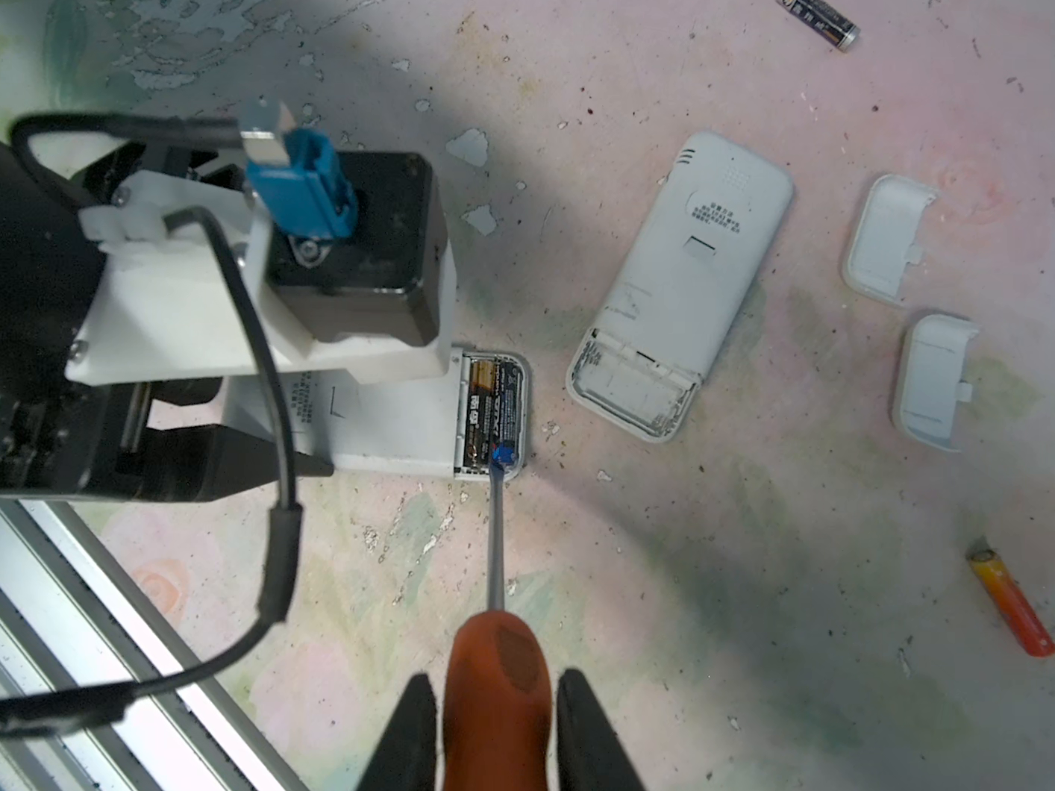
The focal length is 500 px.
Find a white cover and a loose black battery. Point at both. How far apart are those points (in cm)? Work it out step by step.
White cover: pixel (886, 238), depth ~ 24.2 cm
Loose black battery: pixel (818, 13), depth ~ 24.9 cm
Offset in the image plane ~ 11.0 cm
Depth offset = 24.9 - 24.2 = 0.7 cm
Distance = sqrt(offset in the image plane**2 + depth offset**2) = sqrt(11.0**2 + 0.7**2) = 11.0 cm
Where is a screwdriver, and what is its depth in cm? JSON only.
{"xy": [498, 661], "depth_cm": 8.4}
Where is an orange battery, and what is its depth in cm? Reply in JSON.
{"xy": [1008, 606], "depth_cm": 21.7}
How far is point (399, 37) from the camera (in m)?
0.258
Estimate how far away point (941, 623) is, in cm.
22.4
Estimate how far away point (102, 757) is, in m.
0.224
